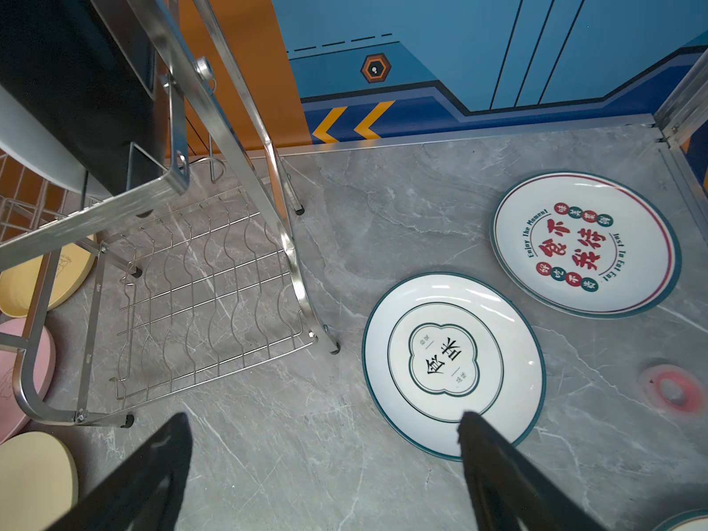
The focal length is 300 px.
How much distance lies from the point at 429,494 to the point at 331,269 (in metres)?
0.28

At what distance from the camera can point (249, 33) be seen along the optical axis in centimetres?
42.4

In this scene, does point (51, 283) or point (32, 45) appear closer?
point (32, 45)

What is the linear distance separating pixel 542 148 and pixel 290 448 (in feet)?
1.81

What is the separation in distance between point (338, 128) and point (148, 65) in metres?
0.45

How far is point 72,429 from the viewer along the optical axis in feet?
1.32

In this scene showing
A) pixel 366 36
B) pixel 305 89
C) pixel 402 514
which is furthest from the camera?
pixel 305 89

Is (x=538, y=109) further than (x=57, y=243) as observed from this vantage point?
Yes

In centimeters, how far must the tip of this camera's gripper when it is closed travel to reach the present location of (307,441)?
31.5

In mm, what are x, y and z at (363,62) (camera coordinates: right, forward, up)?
(12, 461, 298)

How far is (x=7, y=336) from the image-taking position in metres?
0.28

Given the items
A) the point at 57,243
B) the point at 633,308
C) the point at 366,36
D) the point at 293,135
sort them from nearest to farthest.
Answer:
the point at 57,243, the point at 633,308, the point at 366,36, the point at 293,135

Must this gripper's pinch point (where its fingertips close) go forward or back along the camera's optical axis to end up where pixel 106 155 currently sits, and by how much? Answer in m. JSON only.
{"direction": "forward", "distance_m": 0.036}

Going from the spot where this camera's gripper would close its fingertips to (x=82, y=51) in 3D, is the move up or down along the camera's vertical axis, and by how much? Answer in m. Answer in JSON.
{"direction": "up", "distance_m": 0.133}

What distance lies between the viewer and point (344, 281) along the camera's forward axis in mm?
446

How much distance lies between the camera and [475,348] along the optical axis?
389 millimetres

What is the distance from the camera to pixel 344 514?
0.33m

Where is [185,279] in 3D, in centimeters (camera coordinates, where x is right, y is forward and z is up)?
(-28.7, 48.0, -2.2)

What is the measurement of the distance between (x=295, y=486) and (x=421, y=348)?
0.702 feet

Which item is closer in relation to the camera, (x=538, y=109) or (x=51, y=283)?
(x=51, y=283)

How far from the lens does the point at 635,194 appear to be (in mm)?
425

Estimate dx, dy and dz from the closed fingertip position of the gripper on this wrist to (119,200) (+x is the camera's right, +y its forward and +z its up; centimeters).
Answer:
(-8.3, 1.5, 7.2)

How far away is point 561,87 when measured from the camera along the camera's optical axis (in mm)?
494

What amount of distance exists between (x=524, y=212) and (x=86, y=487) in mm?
696

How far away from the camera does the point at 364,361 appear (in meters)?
0.38

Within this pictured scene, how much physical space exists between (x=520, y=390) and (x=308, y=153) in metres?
0.48

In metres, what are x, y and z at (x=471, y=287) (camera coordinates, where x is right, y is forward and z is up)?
(0.150, 0.405, -0.026)
